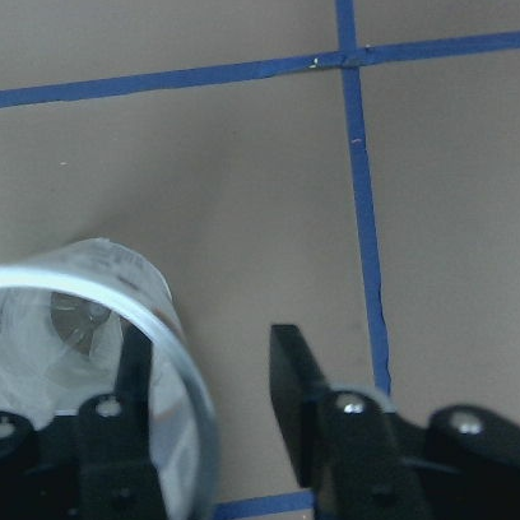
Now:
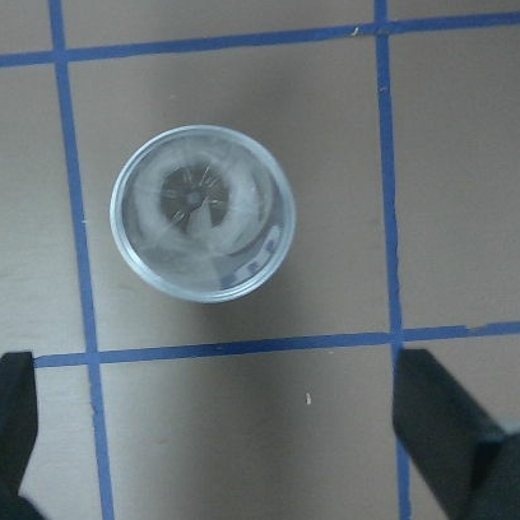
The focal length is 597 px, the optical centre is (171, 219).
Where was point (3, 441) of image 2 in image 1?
on the gripper
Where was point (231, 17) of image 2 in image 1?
[141, 49]
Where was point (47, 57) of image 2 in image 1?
out of view
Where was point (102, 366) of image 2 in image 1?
out of view
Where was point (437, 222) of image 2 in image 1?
[445, 322]
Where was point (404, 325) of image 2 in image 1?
hidden
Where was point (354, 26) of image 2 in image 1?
[313, 56]
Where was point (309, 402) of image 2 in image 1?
out of view
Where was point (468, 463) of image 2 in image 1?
on the gripper
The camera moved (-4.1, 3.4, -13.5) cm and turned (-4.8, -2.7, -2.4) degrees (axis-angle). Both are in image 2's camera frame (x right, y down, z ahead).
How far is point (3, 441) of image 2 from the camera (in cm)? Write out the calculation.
Same point in image 1: it moves with the camera, so can't triangulate
Estimated depth: about 11.6 cm
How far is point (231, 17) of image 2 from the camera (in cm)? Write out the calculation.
Same point in image 1: (141, 49)
Lens distortion: small
With the camera's turn undone = (141, 49) rotated by (4.8, 2.7, 2.4) degrees = (177, -7)
Parallax in x = 177 - 231 = -54 px
Pixels from centre = 177 - 171 = 6 px
Depth = (focal length * move right - pixels from centre * move ahead) / parallax = (597 * (-4.1) - 6 * (-13.5)) / (-54) = (-2447.7 - (-81)) / (-54) = -2366.7 / (-54) = 43.8 cm
